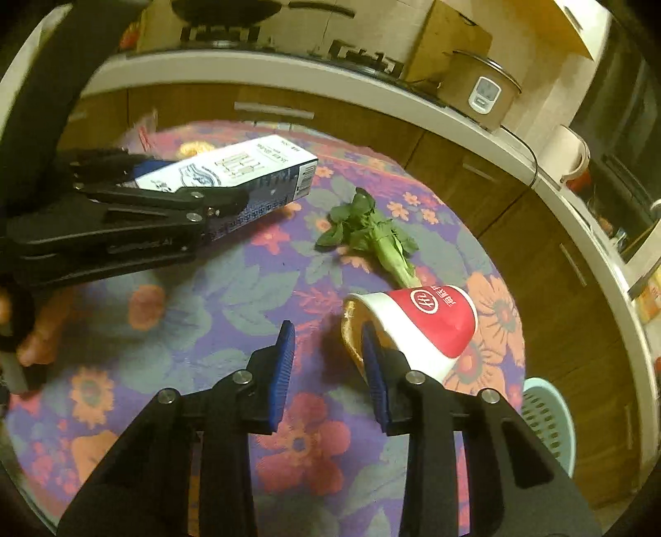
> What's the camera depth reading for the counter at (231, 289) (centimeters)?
17.1
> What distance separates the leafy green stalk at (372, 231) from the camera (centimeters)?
21.0
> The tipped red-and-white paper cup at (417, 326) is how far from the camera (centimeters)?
13.2
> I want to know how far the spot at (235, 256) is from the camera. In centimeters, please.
18.9
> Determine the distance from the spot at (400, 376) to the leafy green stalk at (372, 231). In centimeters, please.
14.7
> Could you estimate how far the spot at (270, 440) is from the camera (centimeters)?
11.7
